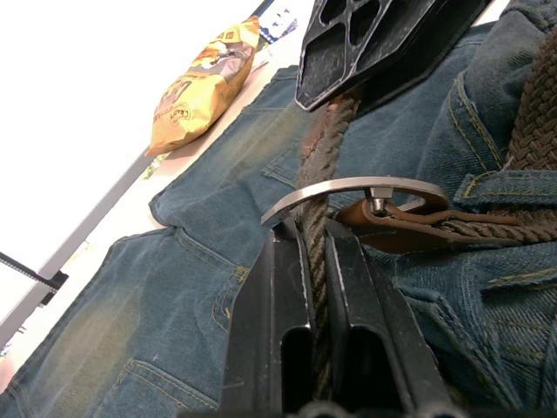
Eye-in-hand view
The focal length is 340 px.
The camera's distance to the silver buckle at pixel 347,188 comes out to 7.8 centimetres.
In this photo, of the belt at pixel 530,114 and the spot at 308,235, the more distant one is the belt at pixel 530,114.
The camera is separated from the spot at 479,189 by 12.1 centimetres.
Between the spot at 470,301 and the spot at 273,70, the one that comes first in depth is the spot at 470,301.
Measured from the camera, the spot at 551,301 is 8.5 centimetres away.
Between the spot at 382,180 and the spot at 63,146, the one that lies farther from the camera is the spot at 63,146.
